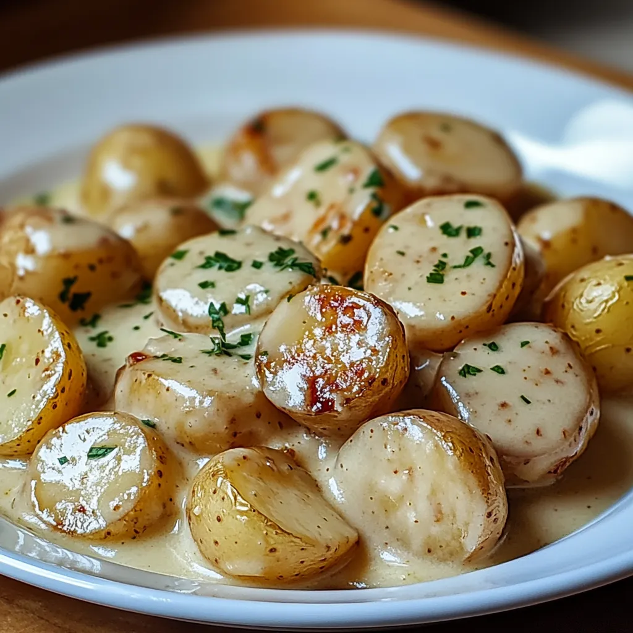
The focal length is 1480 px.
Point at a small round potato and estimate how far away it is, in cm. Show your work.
Location: (198, 392)
Edges: (121, 369), (293, 423)
Size in pixels = sqrt((293 - 121)**2 + (423 - 369)**2) = 180 px
Physical size ~ 4.3 cm
Distance from the camera = focal length * physical size / size in pixels = 1480 * 4.3 / 180 = 35.4 cm
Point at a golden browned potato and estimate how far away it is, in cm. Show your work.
Location: (265, 519)
Edges: (193, 482), (347, 560)
Size in pixels = sqrt((347 - 193)**2 + (560 - 482)**2) = 173 px
Physical size ~ 3.9 cm
Distance from the camera = focal length * physical size / size in pixels = 1480 * 3.9 / 173 = 33.4 cm
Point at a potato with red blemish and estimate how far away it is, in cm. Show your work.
Location: (333, 358)
Edges: (256, 360), (407, 357)
Size in pixels = sqrt((407 - 256)**2 + (360 - 357)**2) = 151 px
Physical size ~ 3.6 cm
Distance from the camera = focal length * physical size / size in pixels = 1480 * 3.6 / 151 = 35.3 cm
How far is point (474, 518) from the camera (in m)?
0.34
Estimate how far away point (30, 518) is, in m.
0.35
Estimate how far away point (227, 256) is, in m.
0.39
